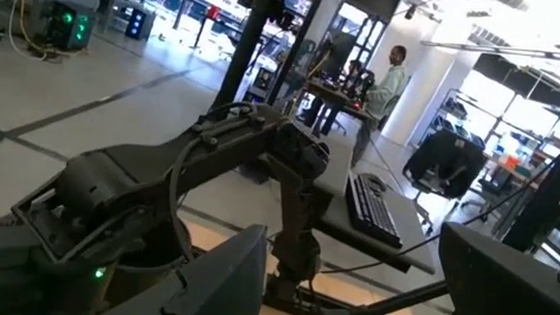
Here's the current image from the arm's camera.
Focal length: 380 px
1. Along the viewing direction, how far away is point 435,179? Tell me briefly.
It's 12.9 ft away.
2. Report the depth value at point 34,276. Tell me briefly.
Point 34,276 sits about 1.0 ft away.
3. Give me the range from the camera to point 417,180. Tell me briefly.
Depth: 13.2 ft.
